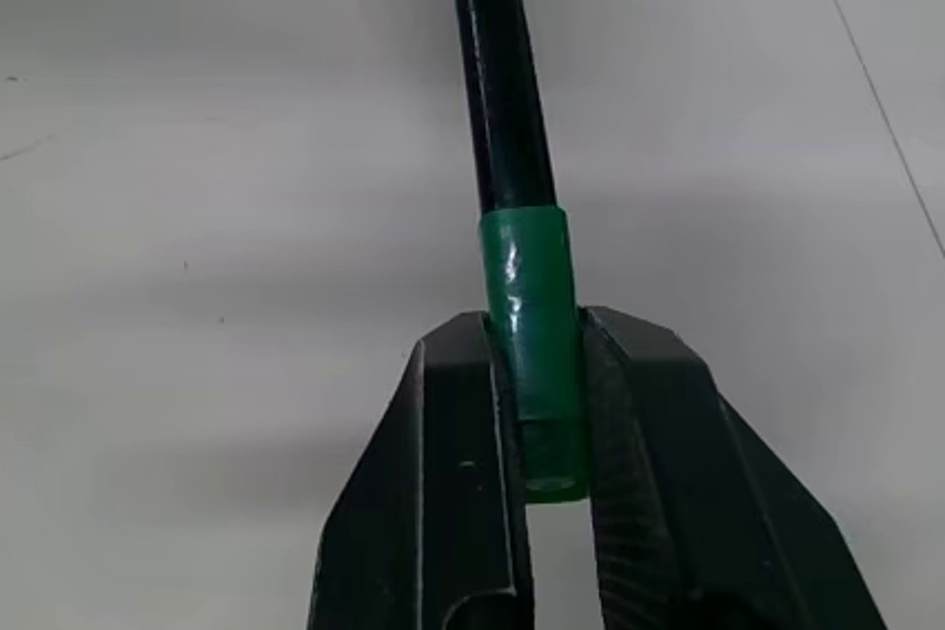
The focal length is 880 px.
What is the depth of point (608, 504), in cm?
8.1
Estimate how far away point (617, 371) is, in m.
0.079
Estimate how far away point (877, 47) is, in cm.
30.1
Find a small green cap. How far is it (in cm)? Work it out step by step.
Pixel: (526, 329)
Opposite edges: (520, 207), (558, 501)
Apparent size = √((558 − 520)² + (501 − 207)²) = 296 px
Real size ≈ 3.3 cm
Depth = focal length × real size / apparent size = 880 × 3.3 / 296 = 9.8 cm
